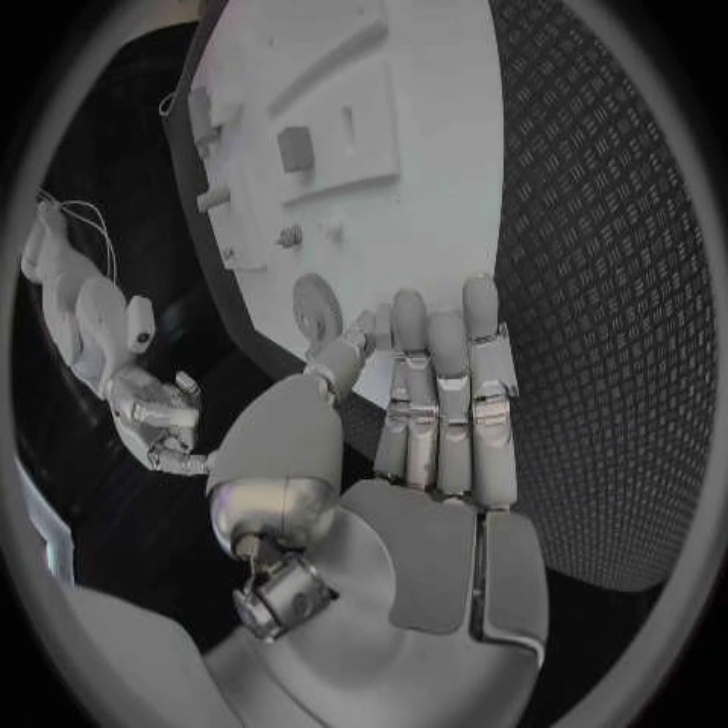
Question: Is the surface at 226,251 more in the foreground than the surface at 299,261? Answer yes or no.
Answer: no

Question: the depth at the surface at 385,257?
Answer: 12.3 cm

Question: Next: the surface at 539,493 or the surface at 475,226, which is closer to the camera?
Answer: the surface at 475,226

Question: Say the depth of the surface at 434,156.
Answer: 7.6 cm

